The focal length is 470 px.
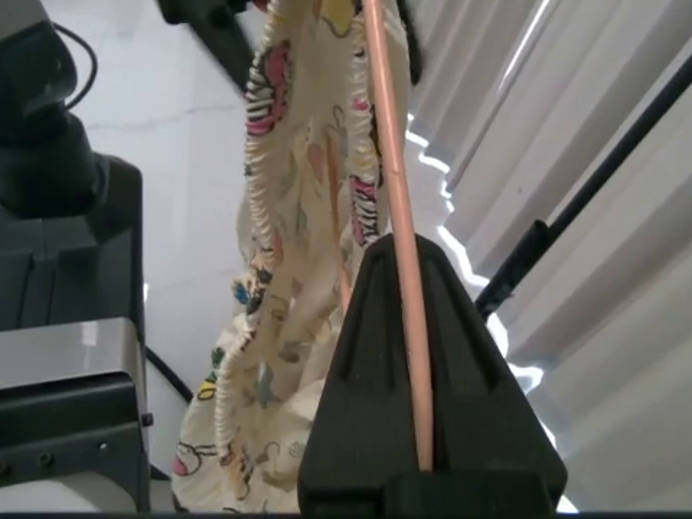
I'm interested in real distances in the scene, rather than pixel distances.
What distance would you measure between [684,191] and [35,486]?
1.13m

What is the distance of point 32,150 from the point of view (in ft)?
1.26

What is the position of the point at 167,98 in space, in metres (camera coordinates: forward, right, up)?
(1.876, -0.709, 0.644)

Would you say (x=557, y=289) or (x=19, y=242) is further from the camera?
(x=557, y=289)

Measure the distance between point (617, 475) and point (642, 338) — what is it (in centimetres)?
30.8

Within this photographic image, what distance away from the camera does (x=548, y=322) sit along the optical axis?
124.1cm

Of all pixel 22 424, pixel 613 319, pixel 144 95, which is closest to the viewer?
pixel 22 424

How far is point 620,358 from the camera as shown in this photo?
3.411 feet

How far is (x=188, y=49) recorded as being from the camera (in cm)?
216.9

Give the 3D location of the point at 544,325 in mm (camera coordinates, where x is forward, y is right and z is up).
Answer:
(1255, 545, -179)

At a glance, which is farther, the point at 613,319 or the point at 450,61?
the point at 450,61

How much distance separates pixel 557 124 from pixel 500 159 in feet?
0.79

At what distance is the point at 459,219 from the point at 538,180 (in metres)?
0.38

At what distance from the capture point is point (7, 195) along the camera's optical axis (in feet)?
1.31

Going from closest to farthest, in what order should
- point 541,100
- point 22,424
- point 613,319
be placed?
point 22,424, point 613,319, point 541,100

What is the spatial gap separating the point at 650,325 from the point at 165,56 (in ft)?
6.93

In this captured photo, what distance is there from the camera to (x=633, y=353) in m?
1.01

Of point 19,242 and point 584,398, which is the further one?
point 584,398

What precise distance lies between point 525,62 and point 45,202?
1.40 meters

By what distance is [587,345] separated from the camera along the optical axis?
1118mm

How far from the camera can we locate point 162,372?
112.2cm

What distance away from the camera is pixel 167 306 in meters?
1.25

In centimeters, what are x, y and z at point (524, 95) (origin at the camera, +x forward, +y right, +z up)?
(139.2, 54.3, 49.9)
